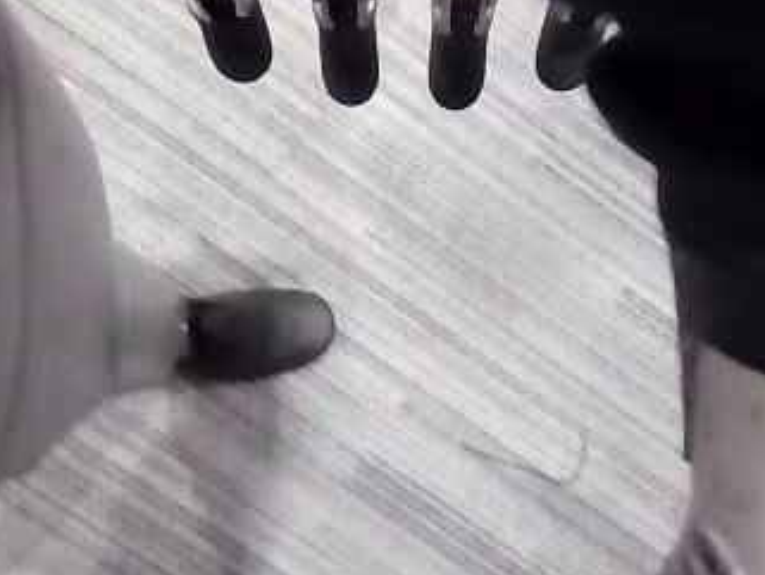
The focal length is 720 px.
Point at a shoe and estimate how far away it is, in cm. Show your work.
Location: (256, 335)
Opposite edges: (189, 335), (334, 335)
Size in pixels = 334 − 189 = 145 px
Physical size ≈ 10.8 cm
Depth = focal length × physical size ÷ size in pixels = 720 × 10.8 ÷ 145 = 53.6 cm
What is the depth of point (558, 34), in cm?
15.6
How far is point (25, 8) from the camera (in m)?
0.592
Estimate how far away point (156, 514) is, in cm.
53.3
